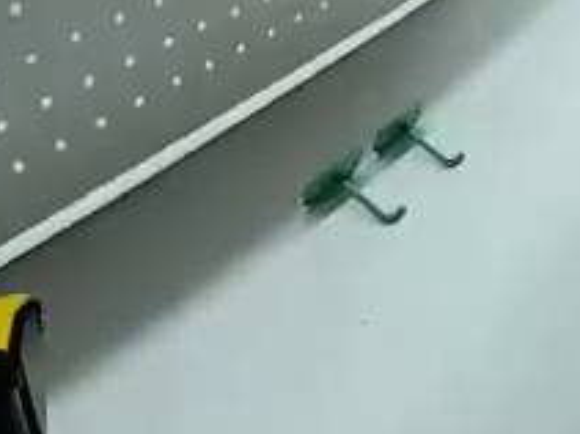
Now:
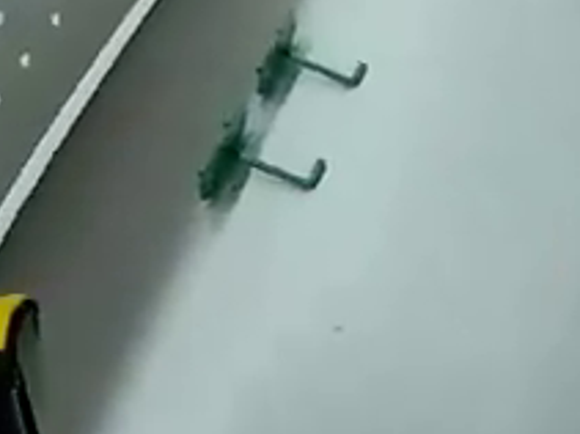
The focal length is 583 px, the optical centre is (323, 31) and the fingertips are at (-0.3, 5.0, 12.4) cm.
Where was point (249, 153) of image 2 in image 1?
[352, 185]
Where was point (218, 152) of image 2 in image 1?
[327, 176]
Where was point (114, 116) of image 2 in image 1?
[249, 138]
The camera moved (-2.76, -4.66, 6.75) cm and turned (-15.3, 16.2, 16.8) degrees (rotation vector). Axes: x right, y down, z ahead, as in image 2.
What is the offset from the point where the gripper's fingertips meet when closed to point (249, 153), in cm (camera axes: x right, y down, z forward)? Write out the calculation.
Match in image 1: (352, 185)
Lens distortion: small
Corrected for the turn = (352, 185) rotated by (15.3, -16.2, -16.8) degrees = (208, 38)
Disparity in y = 38 - 153 = -115 px
Pixels from centre = 38 - 31 = 7 px
Depth = (focal length * move down - pixels from centre * move ahead) / disparity = (583 * (-4.66) - 7 * 6.75) / (-115) = (-2716.78 - 47.25) / (-115) = -2764.03 / (-115) = 24.0 cm
Right of the camera ≈ -3.1 cm
Down from the camera ≈ 5.2 cm
From the fingertips = (right, down, depth) - fingertips = (-3.1, 5.2, 24.0) - (-0.3, 5.0, 12.4) = (-2.8, 0.2, 11.6) cm
Would closing now pinch that exact spot? no
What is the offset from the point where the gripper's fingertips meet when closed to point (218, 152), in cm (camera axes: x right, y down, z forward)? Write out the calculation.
Match in image 1: (327, 176)
Lens distortion: small
Corrected for the turn = (327, 176) rotated by (15.3, -16.2, -16.8) degrees = (182, 38)
Disparity in y = 38 - 152 = -114 px
Pixels from centre = 38 - 31 = 7 px
Depth = (focal length * move down - pixels from centre * move ahead) / disparity = (583 * (-4.66) - 7 * 6.75) / (-114) = (-2716.78 - 47.25) / (-114) = -2764.03 / (-114) = 24.2 cm
Right of the camera ≈ -4.5 cm
Down from the camera ≈ 5.2 cm
From the fingertips = (right, down, depth) - fingertips = (-4.5, 5.2, 24.2) - (-0.3, 5.0, 12.4) = (-4.2, 0.2, 11.8) cm
Would closing now pinch that exact spot? no
